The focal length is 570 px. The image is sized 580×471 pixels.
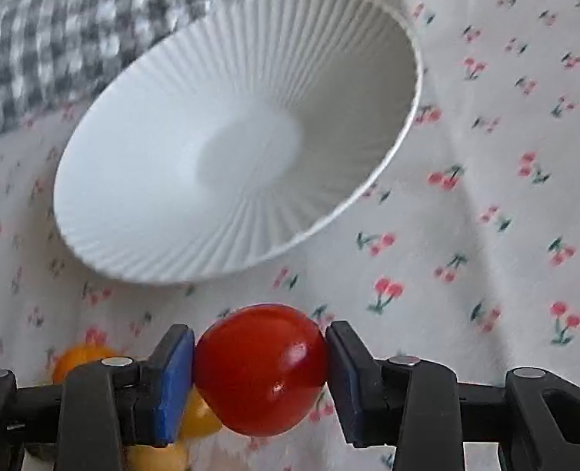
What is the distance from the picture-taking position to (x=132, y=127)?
347 mm

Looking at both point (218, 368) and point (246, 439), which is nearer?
point (218, 368)

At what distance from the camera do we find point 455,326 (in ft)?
0.74

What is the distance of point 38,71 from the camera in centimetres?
43.0

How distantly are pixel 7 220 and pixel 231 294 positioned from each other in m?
0.21

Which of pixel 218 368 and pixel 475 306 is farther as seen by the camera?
pixel 475 306

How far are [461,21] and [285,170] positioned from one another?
5.79 inches

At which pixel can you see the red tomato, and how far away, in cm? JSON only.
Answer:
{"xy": [263, 378], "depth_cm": 12.7}

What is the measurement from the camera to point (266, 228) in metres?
0.25

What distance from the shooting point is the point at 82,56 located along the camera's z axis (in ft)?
1.38

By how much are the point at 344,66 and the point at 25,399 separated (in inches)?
10.47

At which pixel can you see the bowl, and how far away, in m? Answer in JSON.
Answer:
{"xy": [182, 236], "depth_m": 0.282}

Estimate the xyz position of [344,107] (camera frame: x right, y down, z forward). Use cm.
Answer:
(2.9, -6.7, 29.8)

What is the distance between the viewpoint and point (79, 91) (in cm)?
42.4

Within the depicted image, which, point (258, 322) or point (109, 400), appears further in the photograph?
point (258, 322)

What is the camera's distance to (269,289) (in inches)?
10.61

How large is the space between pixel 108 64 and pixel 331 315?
285 millimetres

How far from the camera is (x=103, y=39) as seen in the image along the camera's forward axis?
0.42 m

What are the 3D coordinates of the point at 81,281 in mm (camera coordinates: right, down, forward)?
(-119, 28, 316)
